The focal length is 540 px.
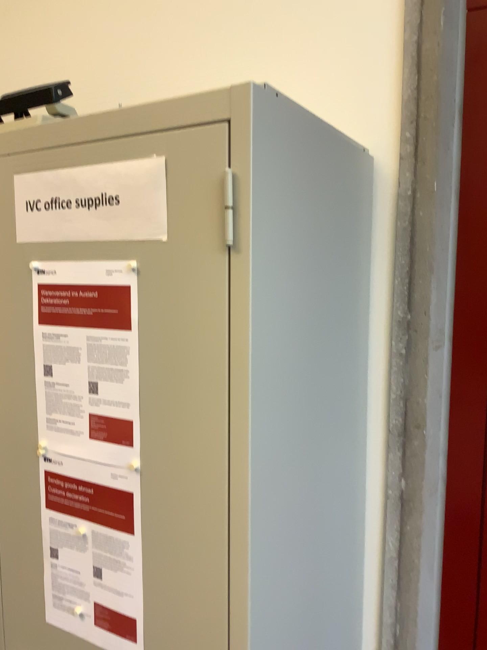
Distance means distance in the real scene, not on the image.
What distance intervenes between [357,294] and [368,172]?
237 millimetres

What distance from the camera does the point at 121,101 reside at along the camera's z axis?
4.64ft

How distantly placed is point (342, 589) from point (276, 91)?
880mm

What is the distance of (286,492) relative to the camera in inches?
30.8

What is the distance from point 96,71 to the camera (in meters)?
1.44

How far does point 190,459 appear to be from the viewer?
720mm

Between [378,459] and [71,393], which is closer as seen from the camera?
[71,393]

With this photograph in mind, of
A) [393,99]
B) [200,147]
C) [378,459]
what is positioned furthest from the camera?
[378,459]

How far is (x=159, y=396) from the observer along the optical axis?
74 centimetres

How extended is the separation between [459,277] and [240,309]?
62cm

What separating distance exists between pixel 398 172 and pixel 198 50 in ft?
1.90

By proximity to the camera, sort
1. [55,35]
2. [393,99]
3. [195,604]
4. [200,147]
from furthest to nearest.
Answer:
[55,35]
[393,99]
[195,604]
[200,147]

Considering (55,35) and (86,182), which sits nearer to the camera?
(86,182)

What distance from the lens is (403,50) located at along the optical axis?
1.05m

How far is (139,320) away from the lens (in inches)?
29.4

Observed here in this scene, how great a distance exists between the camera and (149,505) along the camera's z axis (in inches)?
30.0

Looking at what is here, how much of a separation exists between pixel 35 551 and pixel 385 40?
3.73 feet

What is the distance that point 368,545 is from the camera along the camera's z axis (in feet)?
3.78

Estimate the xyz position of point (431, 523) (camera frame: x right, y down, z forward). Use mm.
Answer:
(386, 419, 1104)

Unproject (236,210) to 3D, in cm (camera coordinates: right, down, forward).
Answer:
(-1, -13, 65)

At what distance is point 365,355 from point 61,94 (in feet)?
2.44

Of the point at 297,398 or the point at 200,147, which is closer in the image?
the point at 200,147

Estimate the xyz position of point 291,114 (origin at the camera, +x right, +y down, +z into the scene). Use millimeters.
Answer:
(68, -280, 745)
